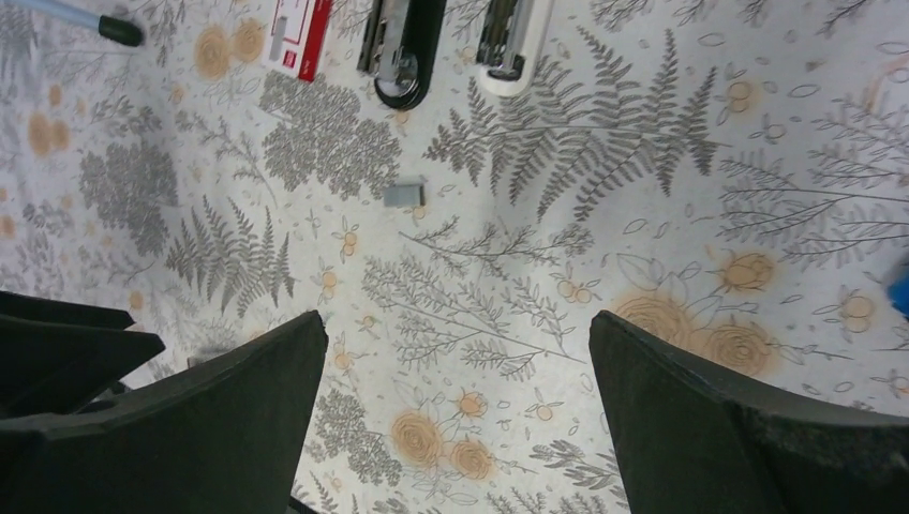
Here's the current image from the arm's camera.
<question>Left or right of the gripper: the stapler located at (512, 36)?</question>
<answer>right</answer>
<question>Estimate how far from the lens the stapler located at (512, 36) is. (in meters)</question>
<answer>0.226</answer>
